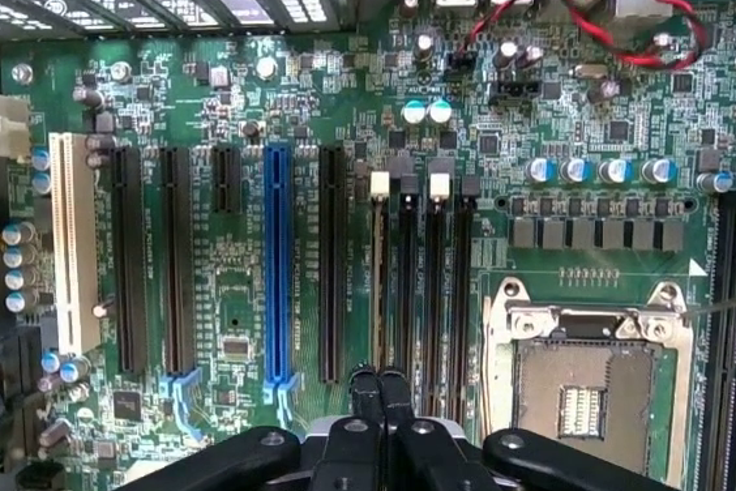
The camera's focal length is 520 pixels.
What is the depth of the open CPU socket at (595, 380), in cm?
19.2
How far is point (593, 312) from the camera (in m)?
0.19
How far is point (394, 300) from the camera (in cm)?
19.6
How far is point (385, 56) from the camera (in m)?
0.19
